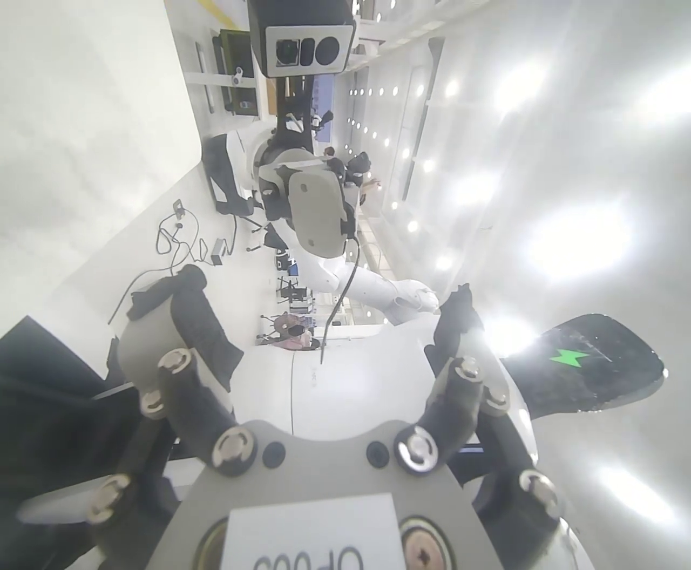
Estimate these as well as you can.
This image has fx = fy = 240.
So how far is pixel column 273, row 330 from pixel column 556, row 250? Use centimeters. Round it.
435 cm
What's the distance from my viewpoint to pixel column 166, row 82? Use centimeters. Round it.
44 cm
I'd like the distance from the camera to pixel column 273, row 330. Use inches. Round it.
156 in
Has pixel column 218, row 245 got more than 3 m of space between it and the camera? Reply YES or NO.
NO
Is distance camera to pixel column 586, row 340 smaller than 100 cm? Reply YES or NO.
YES
